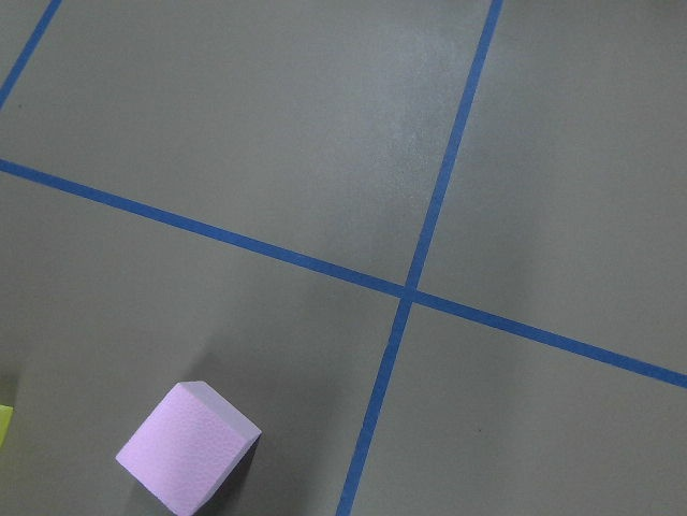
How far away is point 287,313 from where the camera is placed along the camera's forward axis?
40.0cm

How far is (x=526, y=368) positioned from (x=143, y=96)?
0.403 meters

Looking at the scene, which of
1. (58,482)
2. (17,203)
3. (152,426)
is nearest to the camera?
(152,426)

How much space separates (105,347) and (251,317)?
11.7 cm

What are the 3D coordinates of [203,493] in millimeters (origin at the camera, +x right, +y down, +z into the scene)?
(-87, 148, 308)

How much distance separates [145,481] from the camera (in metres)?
0.309

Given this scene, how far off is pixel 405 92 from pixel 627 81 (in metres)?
0.203

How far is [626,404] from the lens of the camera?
0.382 m

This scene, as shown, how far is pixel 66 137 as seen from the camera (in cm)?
43.7

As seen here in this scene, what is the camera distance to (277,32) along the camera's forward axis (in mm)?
462

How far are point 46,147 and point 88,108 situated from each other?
50 mm

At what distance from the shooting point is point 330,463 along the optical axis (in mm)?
373

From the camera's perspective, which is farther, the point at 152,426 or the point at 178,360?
the point at 178,360

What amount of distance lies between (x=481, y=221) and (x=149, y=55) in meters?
0.337

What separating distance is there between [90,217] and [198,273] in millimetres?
106

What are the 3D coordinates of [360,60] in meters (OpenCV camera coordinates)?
(0.015, -0.179, 0.455)

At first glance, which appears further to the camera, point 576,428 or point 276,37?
point 276,37

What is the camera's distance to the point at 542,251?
0.412 metres

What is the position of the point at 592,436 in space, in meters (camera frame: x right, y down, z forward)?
(0.189, 0.138, 0.377)

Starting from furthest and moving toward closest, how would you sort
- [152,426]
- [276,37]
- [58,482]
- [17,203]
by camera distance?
1. [276,37]
2. [17,203]
3. [58,482]
4. [152,426]

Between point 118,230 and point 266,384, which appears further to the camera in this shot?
point 118,230

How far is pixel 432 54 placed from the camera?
457 mm

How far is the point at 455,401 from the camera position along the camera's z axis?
38.3 cm
